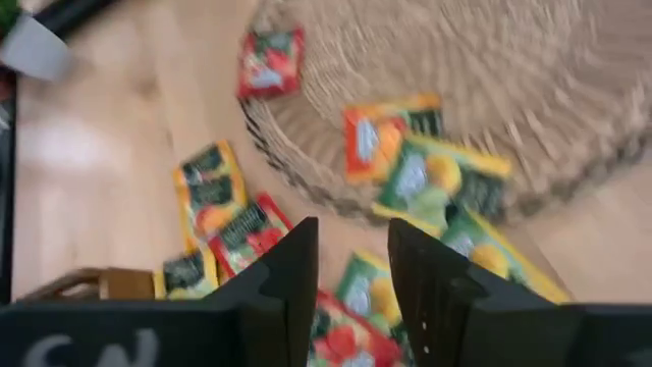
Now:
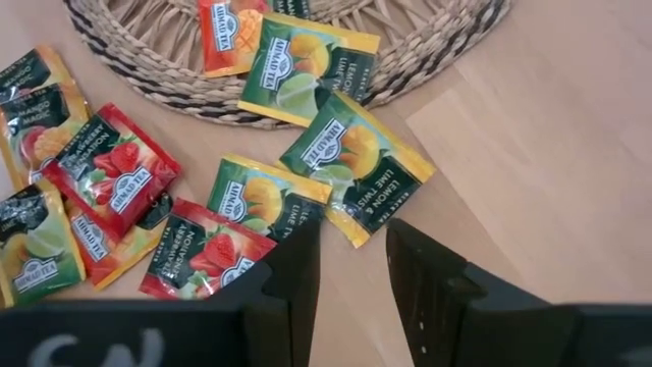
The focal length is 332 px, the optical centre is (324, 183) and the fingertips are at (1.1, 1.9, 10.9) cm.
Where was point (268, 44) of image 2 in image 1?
[405, 160]
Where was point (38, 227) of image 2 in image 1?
[194, 285]
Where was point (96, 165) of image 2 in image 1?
[248, 243]
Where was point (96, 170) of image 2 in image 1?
[247, 247]
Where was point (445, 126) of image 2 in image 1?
[582, 255]
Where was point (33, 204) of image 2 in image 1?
[194, 265]
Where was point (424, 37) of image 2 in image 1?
[558, 163]
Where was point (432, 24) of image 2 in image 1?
[566, 152]
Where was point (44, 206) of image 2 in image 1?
[202, 268]
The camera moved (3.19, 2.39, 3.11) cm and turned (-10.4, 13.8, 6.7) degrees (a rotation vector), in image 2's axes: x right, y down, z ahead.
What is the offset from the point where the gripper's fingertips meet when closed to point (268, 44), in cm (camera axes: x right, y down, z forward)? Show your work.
Same point in image 1: (405, 160)
Lens distortion: small
Without the rotation = (405, 160) rotated by (10.4, -13.8, -6.7) degrees = (318, 95)
Disparity in y = 95 − 44 = 51 px
Pixels from centre = 95 − 183 = -88 px
Depth = (focal length × move down − pixels from centre × move ahead) ÷ disparity = (332 × 2.39 − (-88) × 3.11) ÷ 51 = (793.48 − (-273.68)) ÷ 51 = 1067.16 ÷ 51 = 20.9 cm
Right of the camera = (x − centre x) × depth ÷ focal length = (268 − 324) × 20.9 ÷ 332 = -3.5 cm
Down from the camera = (y − centre y) × depth ÷ focal length = (44 − 183) × 20.9 ÷ 332 = -8.8 cm
From the fingertips = (right, down, depth) − fingertips = (-3.5, -8.8, 20.9) − (1.1, 1.9, 10.9) = (-4.6, -10.7, 10.0) cm
Between the fingers? no
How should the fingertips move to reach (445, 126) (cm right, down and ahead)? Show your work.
Same point in image 1: (582, 255)
Lens distortion: small
Without the rotation = (582, 255) rotated by (10.4, -13.8, -6.7) degrees = (472, 166)
Disparity in y = 166 − 126 = 40 px
Pixels from centre = 166 − 183 = -17 px
Depth = (focal length × move down − pixels from centre × move ahead) ÷ disparity = (332 × 2.39 − (-17) × 3.11) ÷ 40 = (793.48 − (-52.87)) ÷ 40 = 846.35 ÷ 40 = 21.2 cm
Right of the camera = (x − centre x) × depth ÷ focal length = (445 − 324) × 21.2 ÷ 332 = 7.7 cm
Down from the camera = (y − centre y) × depth ÷ focal length = (126 − 183) × 21.2 ÷ 332 = -3.6 cm
From the fingertips = (right, down, depth) − fingertips = (7.7, -3.6, 21.2) − (1.1, 1.9, 10.9) = (6.6, -5.5, 10.3) cm
Between the fingers? no
